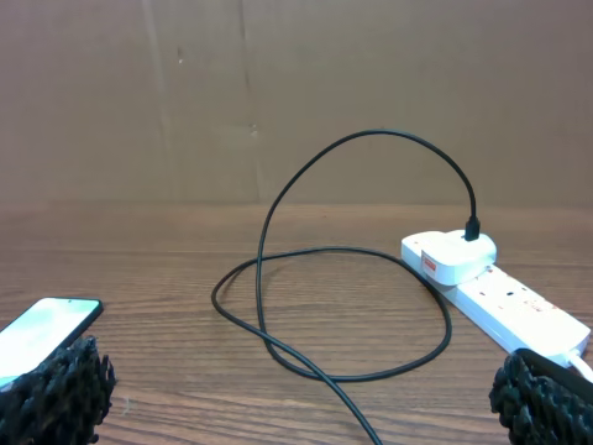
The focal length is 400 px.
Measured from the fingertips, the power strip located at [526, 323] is 300 mm away.
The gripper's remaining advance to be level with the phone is 239 mm.
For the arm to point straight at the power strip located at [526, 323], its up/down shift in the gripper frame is 144 mm down.
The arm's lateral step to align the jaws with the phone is 255 mm to the left.
